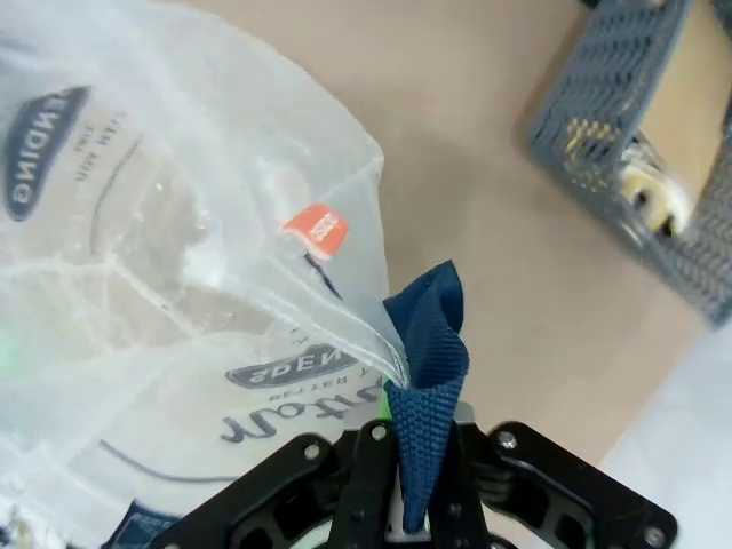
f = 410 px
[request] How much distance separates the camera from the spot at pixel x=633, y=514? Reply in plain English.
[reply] From the look of it, the spot at pixel x=633, y=514 is 6.6 centimetres from the camera.
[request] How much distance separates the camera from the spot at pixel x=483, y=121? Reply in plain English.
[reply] From the look of it, the spot at pixel x=483, y=121 is 34.2 centimetres from the camera.
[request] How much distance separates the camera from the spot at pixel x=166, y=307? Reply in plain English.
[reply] From the look of it, the spot at pixel x=166, y=307 is 33.9 centimetres from the camera.
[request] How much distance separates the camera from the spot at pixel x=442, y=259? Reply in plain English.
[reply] From the look of it, the spot at pixel x=442, y=259 is 37.8 centimetres from the camera.
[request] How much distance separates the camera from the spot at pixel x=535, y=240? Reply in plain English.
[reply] From the look of it, the spot at pixel x=535, y=240 is 37.6 centimetres from the camera.
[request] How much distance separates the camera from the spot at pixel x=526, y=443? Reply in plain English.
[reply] From the look of it, the spot at pixel x=526, y=443 is 9.4 centimetres from the camera.
